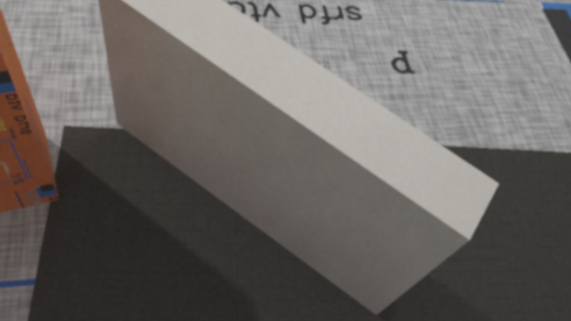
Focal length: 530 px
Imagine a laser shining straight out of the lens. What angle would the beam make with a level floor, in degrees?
57°
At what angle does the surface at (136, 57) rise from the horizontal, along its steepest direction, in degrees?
90°
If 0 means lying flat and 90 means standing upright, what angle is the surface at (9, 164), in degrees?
90°
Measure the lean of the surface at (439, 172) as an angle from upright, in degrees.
90°
